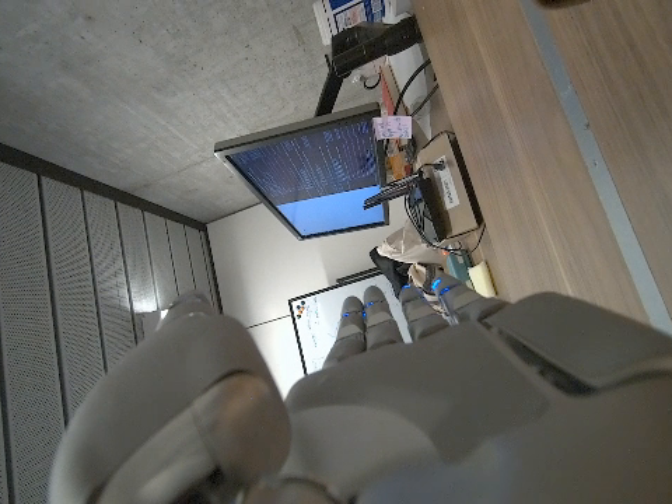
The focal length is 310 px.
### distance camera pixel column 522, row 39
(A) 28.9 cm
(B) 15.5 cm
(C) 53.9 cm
(A)

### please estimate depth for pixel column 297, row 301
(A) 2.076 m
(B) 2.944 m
(A)

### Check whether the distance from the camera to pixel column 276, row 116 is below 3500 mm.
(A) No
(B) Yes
(B)

